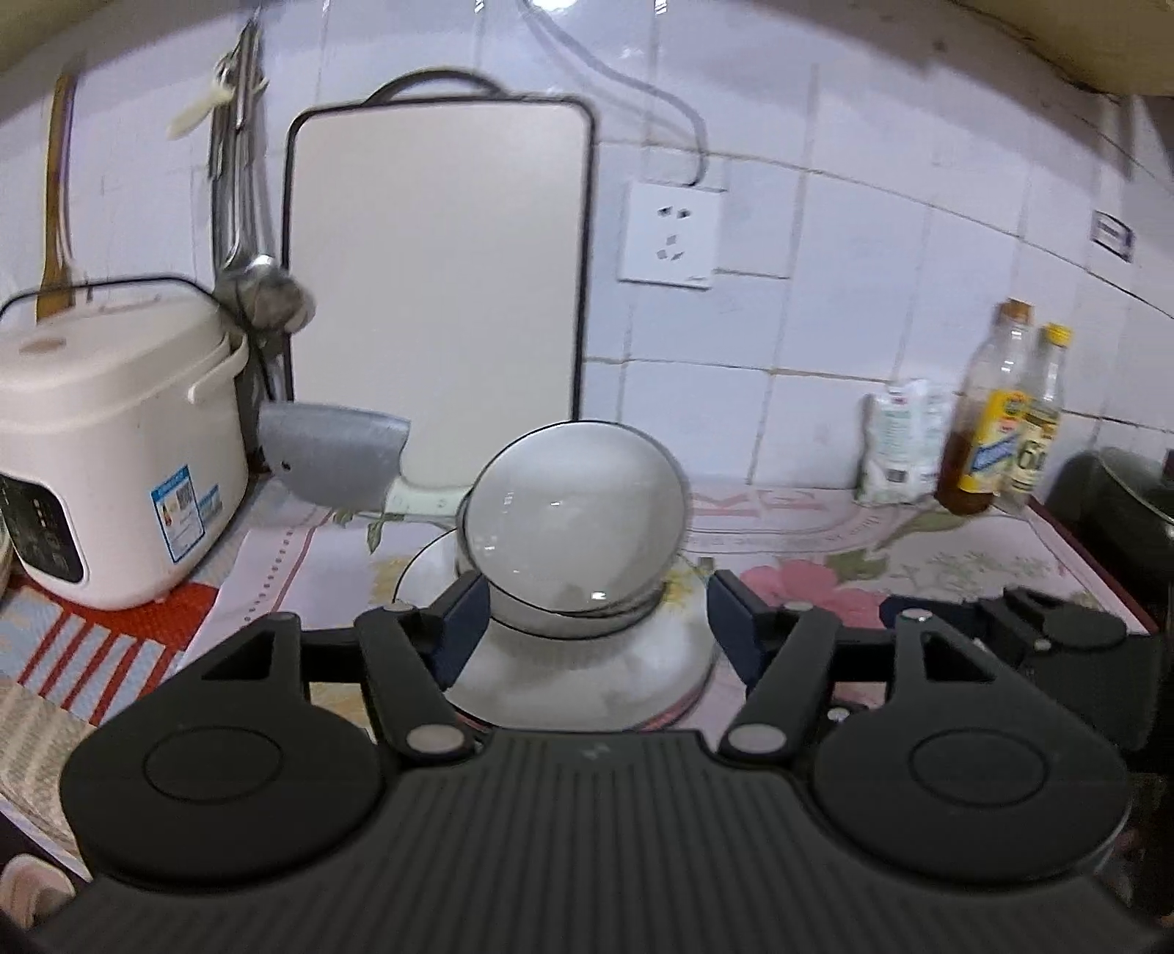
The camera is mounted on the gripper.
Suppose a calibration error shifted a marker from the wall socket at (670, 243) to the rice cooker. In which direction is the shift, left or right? left
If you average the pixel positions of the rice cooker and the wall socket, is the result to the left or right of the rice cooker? right
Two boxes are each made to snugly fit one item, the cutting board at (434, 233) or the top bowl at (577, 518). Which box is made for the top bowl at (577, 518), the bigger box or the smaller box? the smaller box
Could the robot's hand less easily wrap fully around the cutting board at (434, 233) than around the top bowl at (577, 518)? yes
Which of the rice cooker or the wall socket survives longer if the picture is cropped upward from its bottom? the wall socket
